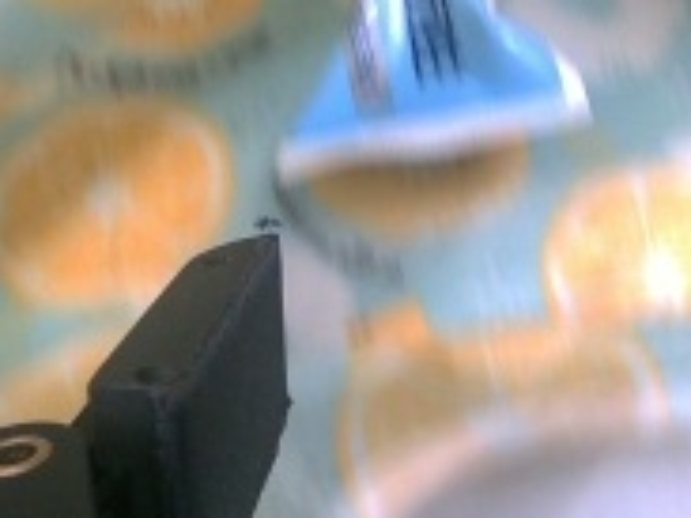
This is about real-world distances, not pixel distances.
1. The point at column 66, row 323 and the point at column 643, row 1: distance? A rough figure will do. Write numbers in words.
fifteen centimetres
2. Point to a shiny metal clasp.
no shiny metal clasp in this image
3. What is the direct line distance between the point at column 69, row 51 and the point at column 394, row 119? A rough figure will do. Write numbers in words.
eight centimetres
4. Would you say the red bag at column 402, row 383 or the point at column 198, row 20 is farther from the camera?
not in view
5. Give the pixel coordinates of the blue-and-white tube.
column 436, row 24
